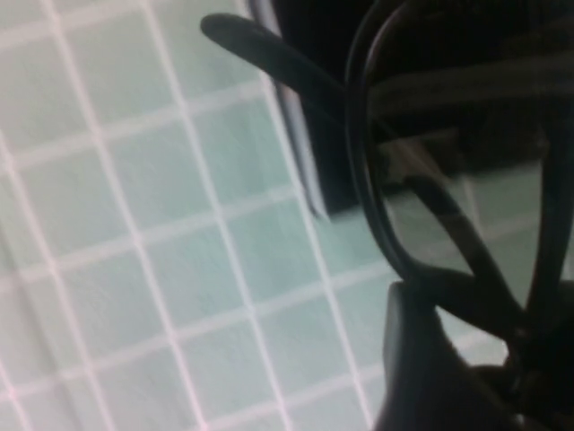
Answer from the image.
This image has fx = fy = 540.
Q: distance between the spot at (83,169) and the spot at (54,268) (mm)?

~49 millimeters

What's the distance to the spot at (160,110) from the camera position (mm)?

~251 millimeters

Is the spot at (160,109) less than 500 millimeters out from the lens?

Yes

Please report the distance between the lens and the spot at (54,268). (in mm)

~257 millimeters

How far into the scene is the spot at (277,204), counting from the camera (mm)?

~262 millimeters

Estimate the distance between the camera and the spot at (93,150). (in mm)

~251 millimeters

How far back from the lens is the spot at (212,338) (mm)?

~268 millimeters

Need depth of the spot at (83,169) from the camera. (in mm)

~252 millimeters

